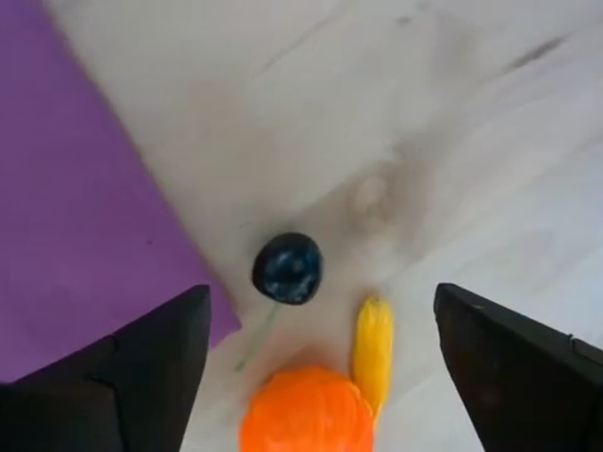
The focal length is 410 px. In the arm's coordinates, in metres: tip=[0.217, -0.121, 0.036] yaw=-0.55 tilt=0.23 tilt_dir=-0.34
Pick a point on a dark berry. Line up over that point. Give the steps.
Dark berry: at (288, 266)
Spot straight below the gripper: (283, 257)
Error right in the picture ≈ 0.002 m
Error up in the picture ≈ -0.003 m
Picture right, in the arm's axes = (cos(yaw), sin(yaw)) = (cos(-0.55), sin(-0.55)) = (0.853, -0.523)
Picture up, in the arm's axes = (-sin(yaw), cos(yaw)) = (0.523, 0.853)
Move = error right × picture right + error up × picture up = 0.002 × (0.853, -0.523) + (-0.003) × (0.523, 0.853) = (0.000, -0.004) m
Target = tip + move = (0.217, -0.121) + (0.000, -0.004) = (0.217, -0.125) m
Distance to move = √(0.000² + (-0.004)²) = 0.004 m
Lined up to begin with (within 0.02 m)? 0.004 < 0.02, so yes
